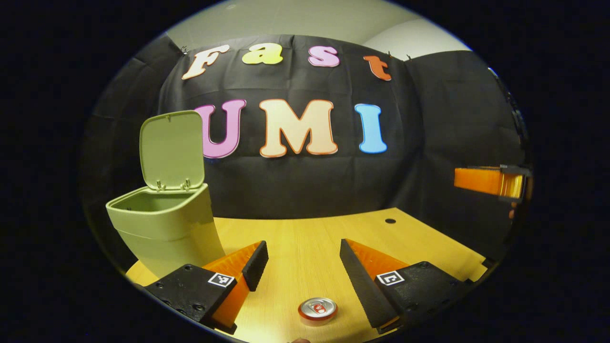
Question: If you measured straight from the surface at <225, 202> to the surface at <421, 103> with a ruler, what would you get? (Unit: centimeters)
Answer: 134.8

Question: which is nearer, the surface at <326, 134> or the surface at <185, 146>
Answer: surface at <185, 146>

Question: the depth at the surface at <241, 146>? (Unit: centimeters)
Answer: 64.8

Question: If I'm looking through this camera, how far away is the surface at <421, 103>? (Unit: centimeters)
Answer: 65.4

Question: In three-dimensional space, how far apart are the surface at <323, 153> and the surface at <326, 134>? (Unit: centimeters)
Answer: 10.1

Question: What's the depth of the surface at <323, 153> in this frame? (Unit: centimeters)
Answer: 69.9

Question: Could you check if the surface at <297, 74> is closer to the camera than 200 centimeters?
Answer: Yep.

